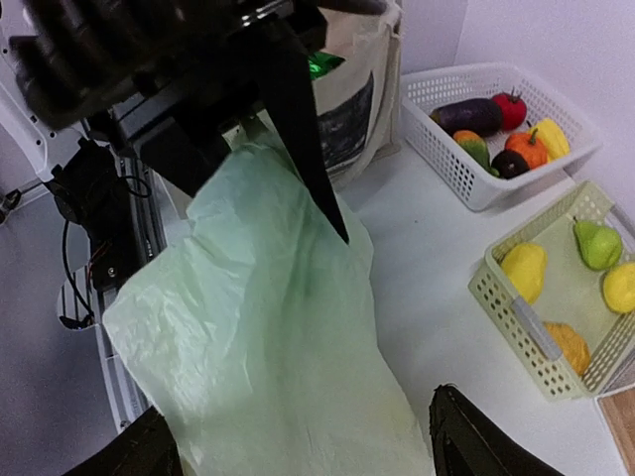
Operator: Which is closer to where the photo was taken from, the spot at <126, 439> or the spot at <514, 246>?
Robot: The spot at <126, 439>.
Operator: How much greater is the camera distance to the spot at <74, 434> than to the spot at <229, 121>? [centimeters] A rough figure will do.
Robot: 14 cm.
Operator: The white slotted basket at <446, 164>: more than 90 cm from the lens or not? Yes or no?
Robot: No.
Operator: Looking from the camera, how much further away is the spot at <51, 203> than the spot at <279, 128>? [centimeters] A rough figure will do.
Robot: 38 cm.
